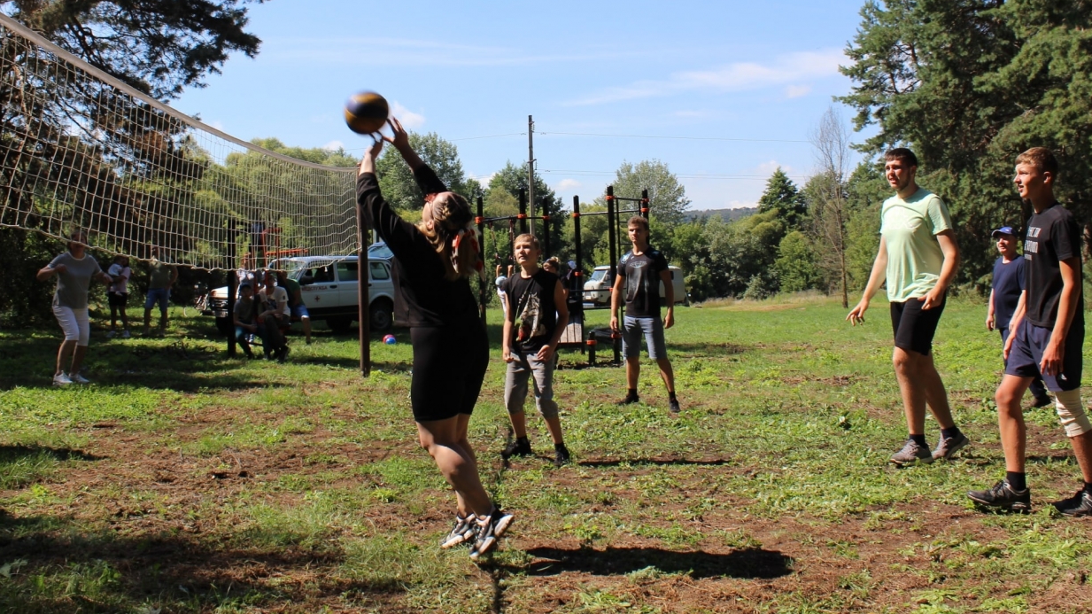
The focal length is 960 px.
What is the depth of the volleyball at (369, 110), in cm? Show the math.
Edge pixels: (343, 113), (389, 113)
Physical size: about 23.1 cm
Size in pixels = 389 - 343 = 46 px
Distance from the camera = focal length * physical size / size in pixels = 960 * 23.1 / 46 = 482.1 cm
